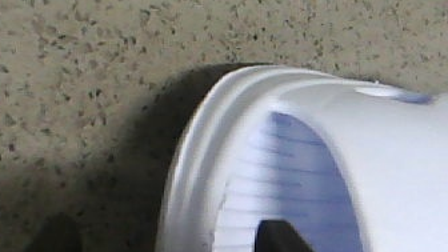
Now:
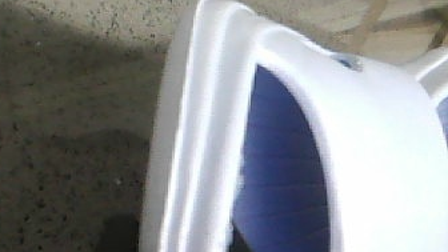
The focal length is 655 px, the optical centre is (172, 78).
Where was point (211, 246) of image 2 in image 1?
moved
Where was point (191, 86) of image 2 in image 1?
moved
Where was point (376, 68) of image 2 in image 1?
moved
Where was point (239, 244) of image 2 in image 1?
on the gripper
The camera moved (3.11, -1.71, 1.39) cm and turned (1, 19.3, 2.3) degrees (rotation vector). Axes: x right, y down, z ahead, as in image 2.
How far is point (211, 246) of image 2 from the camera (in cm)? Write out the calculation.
Same point in image 1: it moved, so can't triangulate
Depth: about 9.8 cm
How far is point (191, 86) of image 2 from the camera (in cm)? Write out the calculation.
Same point in image 1: it moved, so can't triangulate
Depth: about 11.3 cm
